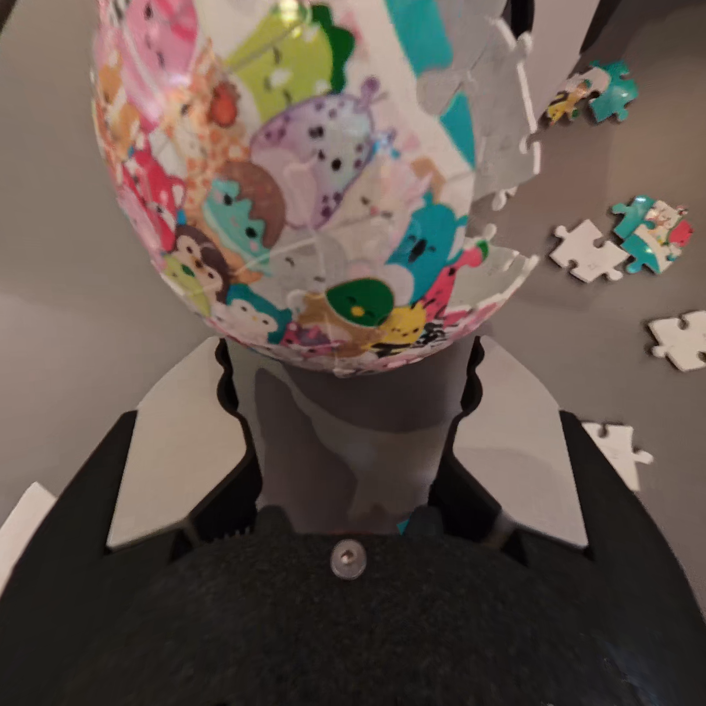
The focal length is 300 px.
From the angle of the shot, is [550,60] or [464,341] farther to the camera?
[464,341]

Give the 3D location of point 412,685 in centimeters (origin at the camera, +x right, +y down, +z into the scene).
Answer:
(0.8, 4.2, 3.7)

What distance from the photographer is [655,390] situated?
0.493 feet

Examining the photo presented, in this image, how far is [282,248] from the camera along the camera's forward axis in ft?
0.177

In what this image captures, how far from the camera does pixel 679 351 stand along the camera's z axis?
14.9 centimetres

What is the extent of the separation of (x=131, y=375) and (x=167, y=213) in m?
0.155

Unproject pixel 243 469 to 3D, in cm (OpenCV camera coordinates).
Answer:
(-2.5, 2.7, 6.8)

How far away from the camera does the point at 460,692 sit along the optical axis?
37 millimetres

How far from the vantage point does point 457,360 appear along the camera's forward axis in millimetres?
160

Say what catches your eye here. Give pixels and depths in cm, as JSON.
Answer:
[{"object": "grey table", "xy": [57, 229], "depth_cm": 18.6}, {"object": "puzzle ball", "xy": [290, 183], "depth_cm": 4.8}]

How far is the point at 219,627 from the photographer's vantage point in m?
0.042

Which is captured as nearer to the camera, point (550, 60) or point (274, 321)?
point (274, 321)

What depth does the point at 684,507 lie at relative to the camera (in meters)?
0.144

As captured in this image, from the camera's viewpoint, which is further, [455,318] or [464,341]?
[464,341]

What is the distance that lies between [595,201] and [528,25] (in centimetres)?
9.7

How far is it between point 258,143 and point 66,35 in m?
0.297

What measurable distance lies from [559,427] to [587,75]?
211mm

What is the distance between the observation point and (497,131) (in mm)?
81
